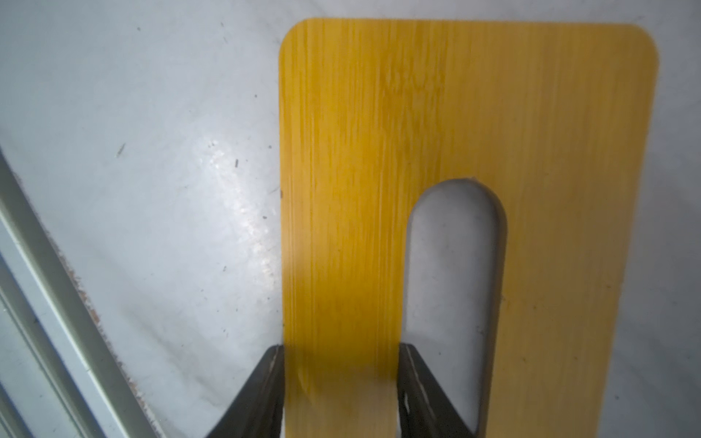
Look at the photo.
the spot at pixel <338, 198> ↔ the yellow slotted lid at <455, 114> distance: 5 centimeters
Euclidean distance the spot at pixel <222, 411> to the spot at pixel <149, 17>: 15 centimeters
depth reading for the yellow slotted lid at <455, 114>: 9 centimeters
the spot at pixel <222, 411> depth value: 10 centimeters
